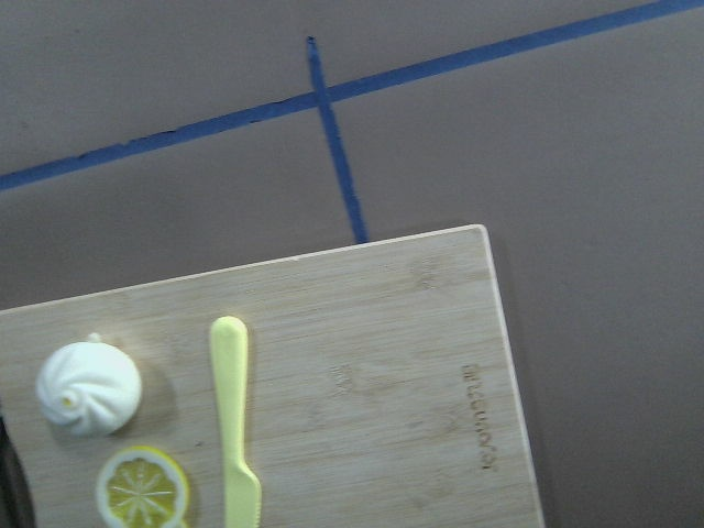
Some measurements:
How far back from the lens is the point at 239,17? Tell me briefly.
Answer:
Along the camera's viewing axis, the point at 239,17 is 0.332 meters out.
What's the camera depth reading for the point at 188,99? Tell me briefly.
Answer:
In this image, the depth of the point at 188,99 is roughly 0.335 meters.
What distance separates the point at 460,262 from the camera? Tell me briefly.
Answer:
The camera sees the point at 460,262 at a depth of 0.317 meters.
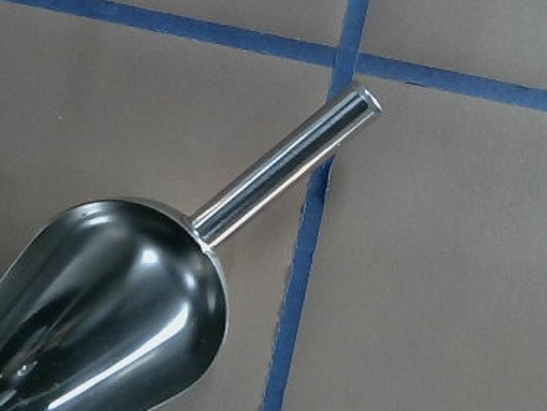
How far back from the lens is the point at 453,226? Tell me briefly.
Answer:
Along the camera's viewing axis, the point at 453,226 is 0.348 meters out.
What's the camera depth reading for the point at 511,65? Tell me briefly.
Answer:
In this image, the depth of the point at 511,65 is roughly 0.345 meters.
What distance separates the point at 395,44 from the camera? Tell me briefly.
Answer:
The camera sees the point at 395,44 at a depth of 0.340 meters.
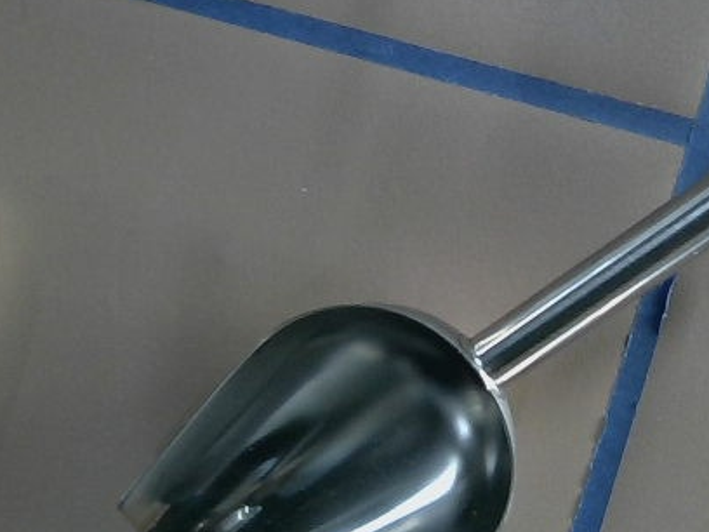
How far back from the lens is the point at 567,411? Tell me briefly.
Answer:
Along the camera's viewing axis, the point at 567,411 is 0.282 meters out.
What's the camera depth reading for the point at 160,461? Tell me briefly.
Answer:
In this image, the depth of the point at 160,461 is roughly 0.288 meters.
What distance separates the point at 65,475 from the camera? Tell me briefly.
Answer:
The camera sees the point at 65,475 at a depth of 0.316 meters.
